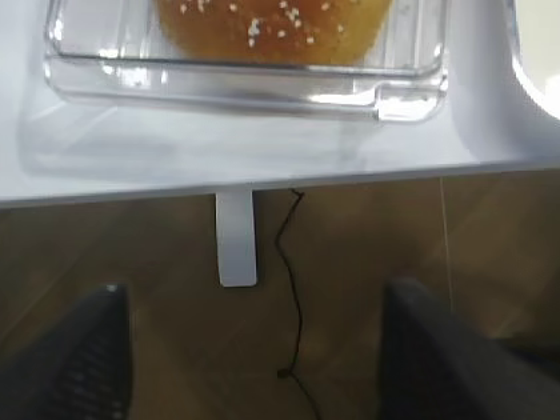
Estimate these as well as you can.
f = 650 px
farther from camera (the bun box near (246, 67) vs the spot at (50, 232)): spot at (50, 232)
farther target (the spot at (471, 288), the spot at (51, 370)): spot at (471, 288)
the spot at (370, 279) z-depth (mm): 1082
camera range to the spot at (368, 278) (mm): 1083
